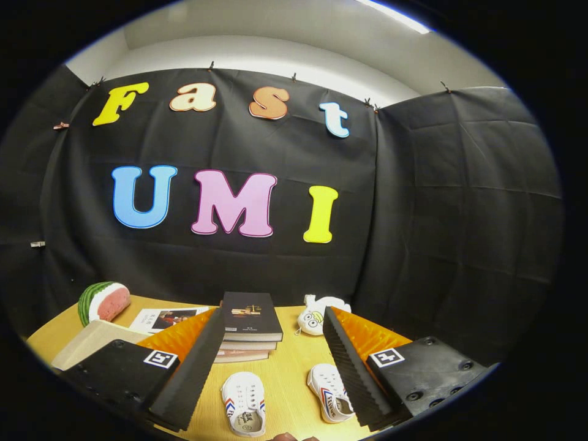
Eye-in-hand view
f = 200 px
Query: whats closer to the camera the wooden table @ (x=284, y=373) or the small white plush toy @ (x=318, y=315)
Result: the wooden table
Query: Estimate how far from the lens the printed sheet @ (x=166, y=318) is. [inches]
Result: ~17.6 inches
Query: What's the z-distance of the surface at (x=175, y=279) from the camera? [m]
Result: ~0.736 meters
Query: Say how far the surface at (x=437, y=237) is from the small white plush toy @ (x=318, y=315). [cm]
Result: ~68.8 centimeters
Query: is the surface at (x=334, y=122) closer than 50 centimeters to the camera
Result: nope
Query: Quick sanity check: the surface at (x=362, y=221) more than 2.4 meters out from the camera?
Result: nope
